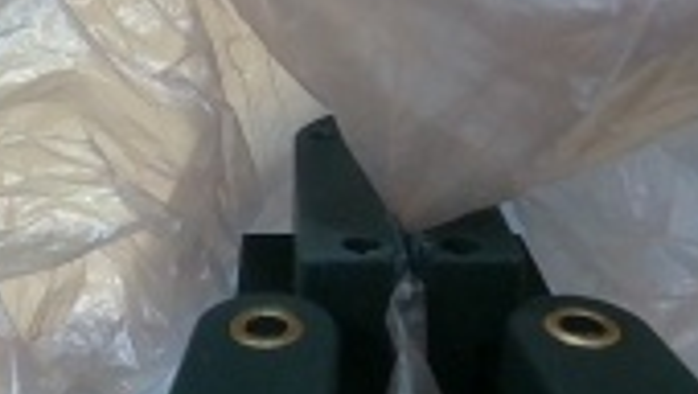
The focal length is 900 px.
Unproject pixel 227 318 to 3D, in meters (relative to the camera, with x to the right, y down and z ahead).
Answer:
(-0.010, 0.010, 0.075)

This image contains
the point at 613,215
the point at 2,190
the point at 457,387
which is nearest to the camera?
the point at 457,387

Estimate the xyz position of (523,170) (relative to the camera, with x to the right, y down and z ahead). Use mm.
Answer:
(19, -3, 98)

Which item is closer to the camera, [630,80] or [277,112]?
[630,80]

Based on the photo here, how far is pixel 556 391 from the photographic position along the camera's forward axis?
0.221ft

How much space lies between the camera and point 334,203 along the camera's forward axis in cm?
9.0

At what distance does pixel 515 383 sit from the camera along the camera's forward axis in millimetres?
74

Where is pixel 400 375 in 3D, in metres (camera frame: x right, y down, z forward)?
(0.004, 0.016, 0.080)

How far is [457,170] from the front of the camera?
98 mm

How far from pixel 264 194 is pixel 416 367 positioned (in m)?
0.06

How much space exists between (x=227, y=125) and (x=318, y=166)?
44 millimetres

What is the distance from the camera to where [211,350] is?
7.0 cm

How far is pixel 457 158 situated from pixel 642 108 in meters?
0.02

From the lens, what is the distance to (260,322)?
0.07m

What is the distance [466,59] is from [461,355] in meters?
0.03

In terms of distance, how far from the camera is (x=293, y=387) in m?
0.07

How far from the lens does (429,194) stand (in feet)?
0.32

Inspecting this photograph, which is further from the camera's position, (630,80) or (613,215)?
(613,215)

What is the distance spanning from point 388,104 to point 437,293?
25 millimetres

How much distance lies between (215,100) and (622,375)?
0.09 meters

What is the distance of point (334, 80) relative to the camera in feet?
0.33

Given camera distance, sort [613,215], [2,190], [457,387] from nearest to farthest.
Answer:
[457,387]
[613,215]
[2,190]

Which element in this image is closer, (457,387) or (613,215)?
(457,387)
